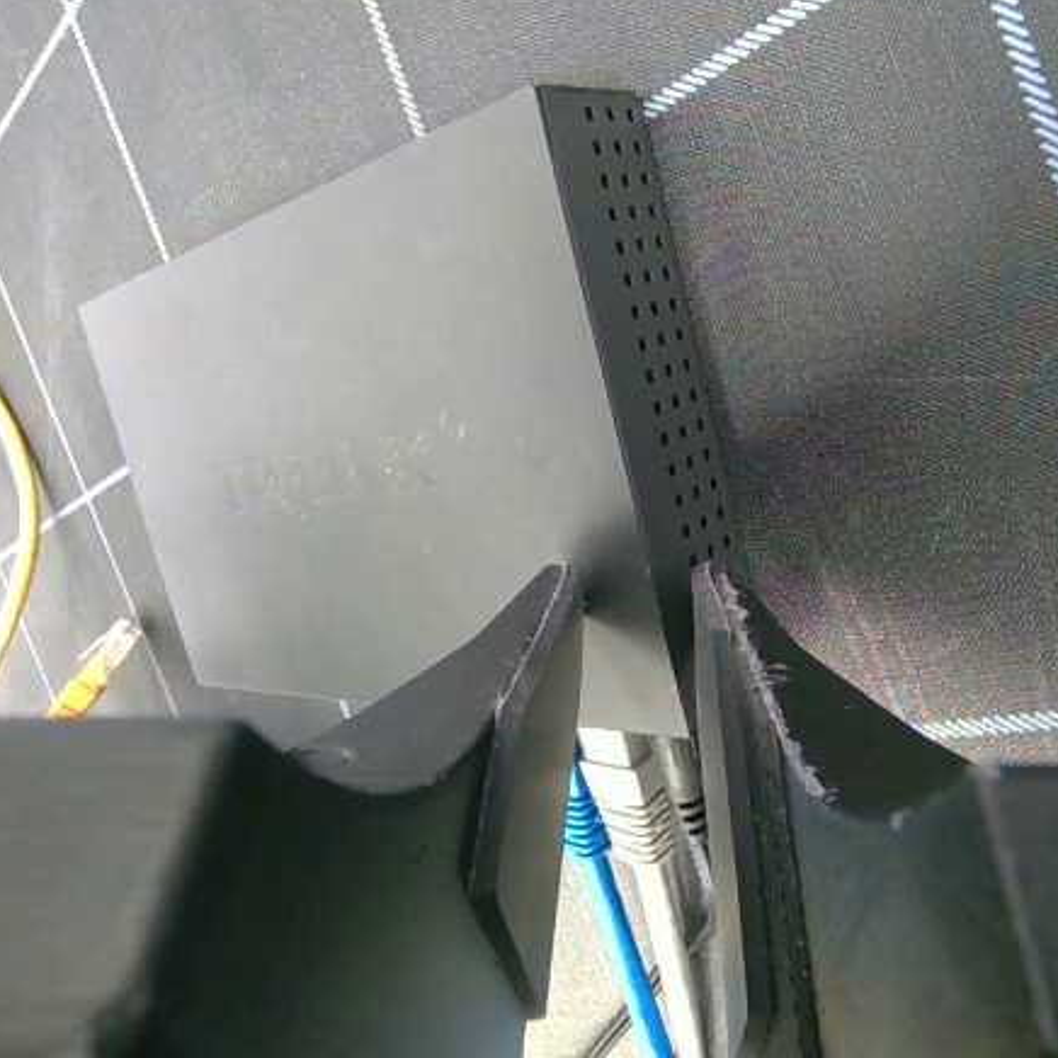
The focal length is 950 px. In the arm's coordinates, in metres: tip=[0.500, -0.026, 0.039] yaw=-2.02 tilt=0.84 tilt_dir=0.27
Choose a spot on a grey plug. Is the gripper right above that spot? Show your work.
Grey plug: pixel (663, 811)
Spot straight below the gripper: (636, 589)
Offset right in the picture: about -0.003 m
Offset up in the picture: about -0.049 m
Picture right, in the arm's axes = (cos(yaw), sin(yaw)) = (cos(-2.02), sin(-2.02)) = (-0.434, -0.901)
Picture up, in the arm's axes = (-sin(yaw), cos(yaw)) = (0.901, -0.434)
Move = offset right * picture right + offset up * picture up = -0.003 * (-0.434, -0.901) + (-0.049) * (0.901, -0.434) = (-0.043, 0.024) m
Goal = tip + move = (0.500, -0.026) + (-0.043, 0.024) = (0.457, -0.002) m
Length of the move = sqrt((-0.043)^2 + 0.024^2) = 0.049 m
Lined up (within 0.02 m)? 0.049 >= 0.02, so no
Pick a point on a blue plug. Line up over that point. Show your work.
Blue plug: pixel (586, 831)
Spot straight below the gripper: (636, 589)
Offset right in the picture: about -0.016 m
Offset up in the picture: about -0.056 m
Picture right, in the arm's axes = (cos(yaw), sin(yaw)) = (cos(-2.02), sin(-2.02)) = (-0.434, -0.901)
Picture up, in the arm's axes = (-sin(yaw), cos(yaw)) = (0.901, -0.434)
Move = offset right * picture right + offset up * picture up = -0.016 * (-0.434, -0.901) + (-0.056) * (0.901, -0.434) = (-0.044, 0.039) m
Goal = tip + move = (0.500, -0.026) + (-0.044, 0.039) = (0.456, 0.013) m
Length of the move = sqrt((-0.044)^2 + 0.039^2) = 0.059 m
Lined up to begin with (within 0.02 m)? 0.059 >= 0.02, so no
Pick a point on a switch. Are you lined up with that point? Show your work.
Switch: pixel (360, 452)
Spot straight below the gripper: (636, 589)
Offset right in the picture: about -0.062 m
Offset up in the picture: about 0.013 m
Picture right, in the arm's axes = (cos(yaw), sin(yaw)) = (cos(-2.02), sin(-2.02)) = (-0.434, -0.901)
Picture up, in the arm's axes = (-sin(yaw), cos(yaw)) = (0.901, -0.434)
Move = offset right * picture right + offset up * picture up = -0.062 * (-0.434, -0.901) + 0.013 * (0.901, -0.434) = (0.039, 0.050) m
Goal = tip + move = (0.500, -0.026) + (0.039, 0.050) = (0.539, 0.024) m
Length of the move = sqrt(0.039^2 + 0.050^2) = 0.063 m
Lined up (within 0.02 m)? 0.063 >= 0.02, so no
